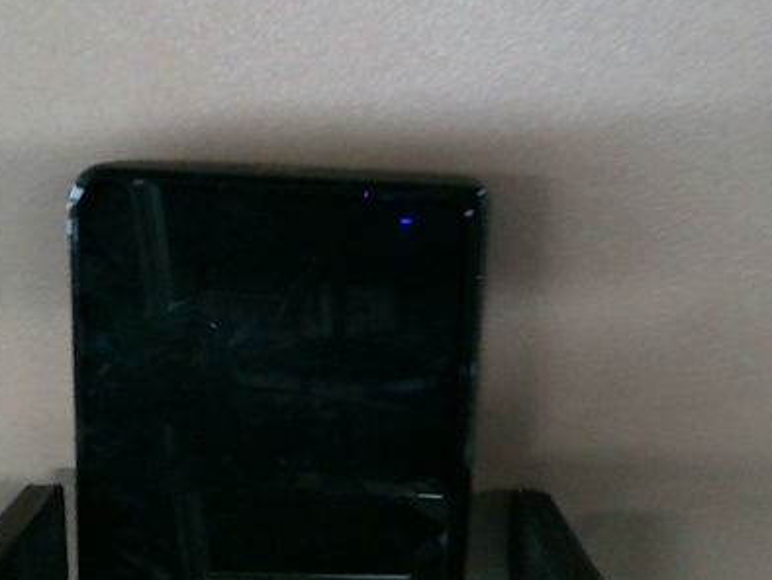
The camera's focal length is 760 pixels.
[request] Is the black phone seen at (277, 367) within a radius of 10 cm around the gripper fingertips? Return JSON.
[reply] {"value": true}
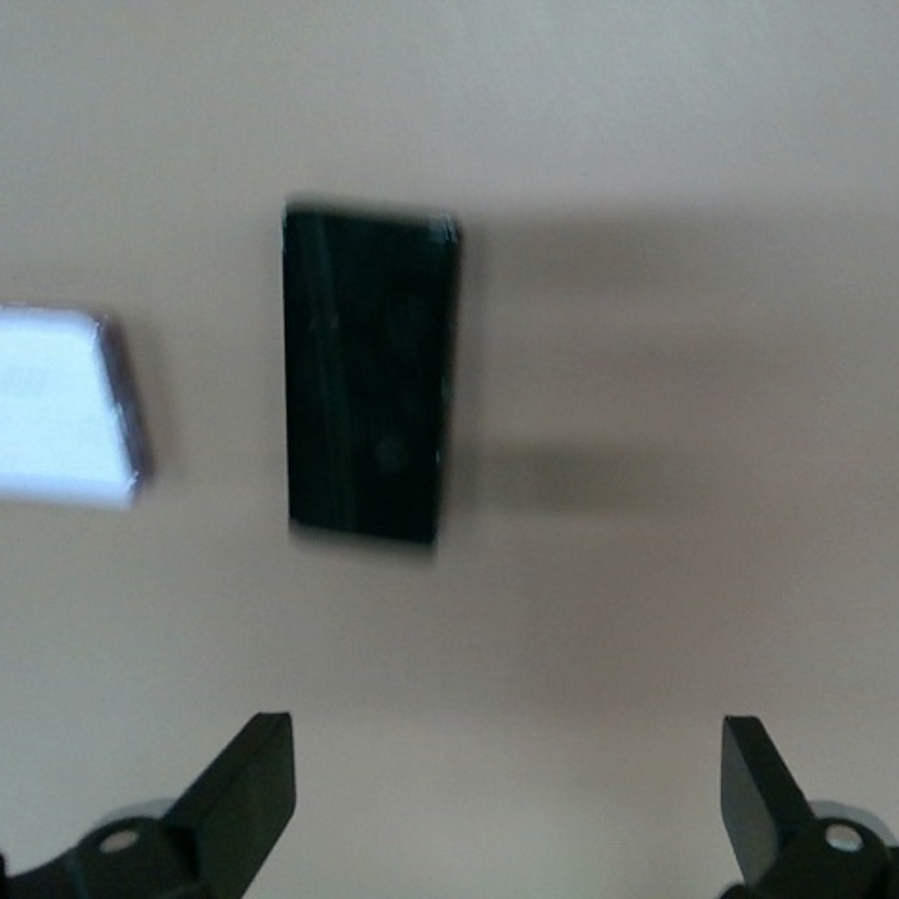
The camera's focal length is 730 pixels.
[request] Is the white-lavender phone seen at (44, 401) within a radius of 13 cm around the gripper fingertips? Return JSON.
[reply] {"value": false}
